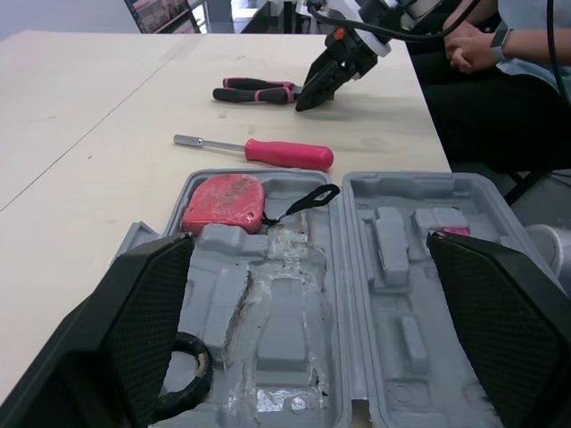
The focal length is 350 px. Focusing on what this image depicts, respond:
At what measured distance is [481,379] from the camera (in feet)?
0.25

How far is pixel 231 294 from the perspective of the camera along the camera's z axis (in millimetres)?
208

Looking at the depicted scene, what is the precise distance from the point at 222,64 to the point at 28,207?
14.72 inches

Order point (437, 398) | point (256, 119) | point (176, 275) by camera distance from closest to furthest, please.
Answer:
1. point (176, 275)
2. point (437, 398)
3. point (256, 119)

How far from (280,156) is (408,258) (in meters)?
0.16

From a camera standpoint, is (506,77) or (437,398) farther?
(506,77)

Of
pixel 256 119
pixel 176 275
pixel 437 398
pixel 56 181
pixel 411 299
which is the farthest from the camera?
pixel 256 119

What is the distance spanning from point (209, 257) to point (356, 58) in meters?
0.28

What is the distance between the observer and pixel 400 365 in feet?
0.59

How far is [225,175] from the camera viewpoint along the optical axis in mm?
291

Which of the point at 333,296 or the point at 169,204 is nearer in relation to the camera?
the point at 333,296

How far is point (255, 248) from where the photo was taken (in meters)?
0.24

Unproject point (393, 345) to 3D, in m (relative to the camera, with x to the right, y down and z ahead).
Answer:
(0.058, 0.071, 0.188)

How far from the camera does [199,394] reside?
0.17 meters

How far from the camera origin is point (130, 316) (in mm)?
63

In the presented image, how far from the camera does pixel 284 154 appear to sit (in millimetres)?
335

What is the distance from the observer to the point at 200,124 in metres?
0.42

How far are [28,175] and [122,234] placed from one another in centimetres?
15.2

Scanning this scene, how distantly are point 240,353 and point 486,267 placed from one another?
149 mm

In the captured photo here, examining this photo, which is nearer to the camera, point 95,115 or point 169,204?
point 169,204

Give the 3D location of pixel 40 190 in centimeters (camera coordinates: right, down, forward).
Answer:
(-23.1, -2.2, 32.8)

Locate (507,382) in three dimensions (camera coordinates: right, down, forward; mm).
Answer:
(44, 33, 68)

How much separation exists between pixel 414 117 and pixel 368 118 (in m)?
0.05
